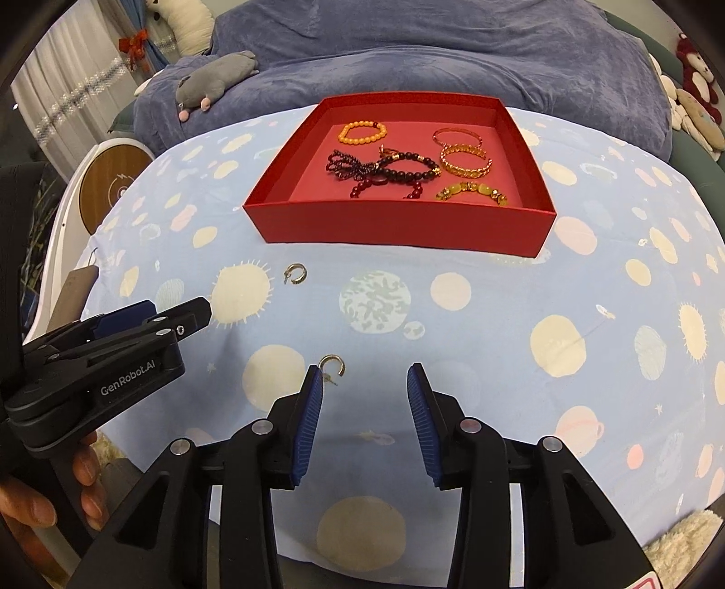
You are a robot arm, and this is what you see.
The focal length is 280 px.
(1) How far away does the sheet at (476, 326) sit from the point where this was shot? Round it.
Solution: approx. 18 centimeters
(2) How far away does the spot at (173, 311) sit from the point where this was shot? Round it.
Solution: approx. 13 centimeters
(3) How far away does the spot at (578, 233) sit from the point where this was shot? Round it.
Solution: approx. 20 centimeters
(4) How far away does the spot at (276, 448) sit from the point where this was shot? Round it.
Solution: approx. 7 centimeters
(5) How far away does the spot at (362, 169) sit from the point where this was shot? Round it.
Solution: approx. 27 centimeters
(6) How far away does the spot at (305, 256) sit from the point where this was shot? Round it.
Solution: approx. 23 centimeters
